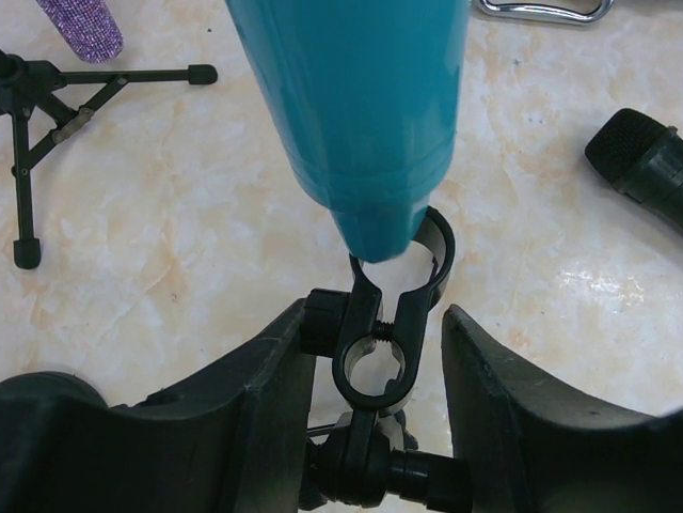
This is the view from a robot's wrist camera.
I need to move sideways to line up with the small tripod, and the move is 23 cm to the left.
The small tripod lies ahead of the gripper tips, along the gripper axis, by 19 cm.
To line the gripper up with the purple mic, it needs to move 20 cm to the left.
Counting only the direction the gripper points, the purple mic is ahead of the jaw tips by 24 cm.
